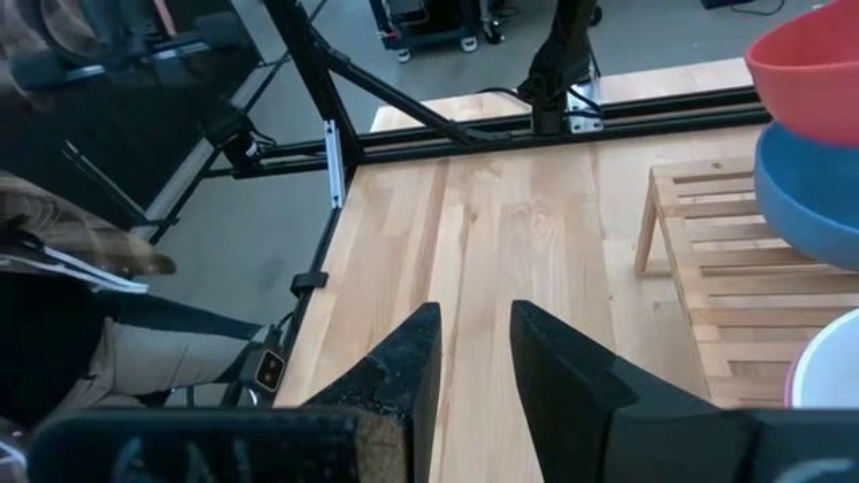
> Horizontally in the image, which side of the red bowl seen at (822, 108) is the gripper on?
left
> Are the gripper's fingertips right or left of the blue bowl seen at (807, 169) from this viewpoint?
left
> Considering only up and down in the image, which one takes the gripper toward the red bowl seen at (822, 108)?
up
